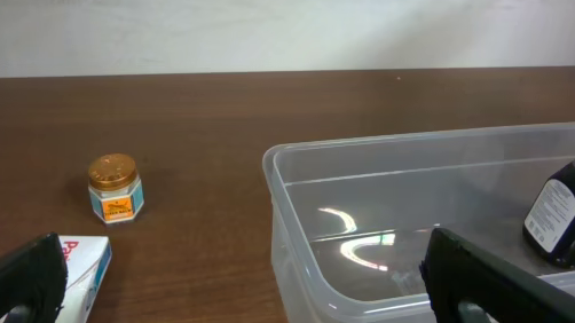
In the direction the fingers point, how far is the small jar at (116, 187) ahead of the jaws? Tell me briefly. 17.8 cm from the fingertips.
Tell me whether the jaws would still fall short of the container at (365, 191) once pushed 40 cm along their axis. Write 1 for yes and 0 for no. 0
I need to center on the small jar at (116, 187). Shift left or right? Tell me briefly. Left for the small jar at (116, 187).
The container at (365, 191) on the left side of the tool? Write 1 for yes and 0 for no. 0
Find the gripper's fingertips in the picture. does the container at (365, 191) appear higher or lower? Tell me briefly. The container at (365, 191) is higher in the picture.
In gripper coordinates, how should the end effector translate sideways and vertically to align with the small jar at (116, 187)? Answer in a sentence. Move the gripper 10.9 cm to the left and 11.3 cm down.
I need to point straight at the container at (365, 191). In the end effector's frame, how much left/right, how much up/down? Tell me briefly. You'd move 9.3 cm to the right and 11.1 cm down.
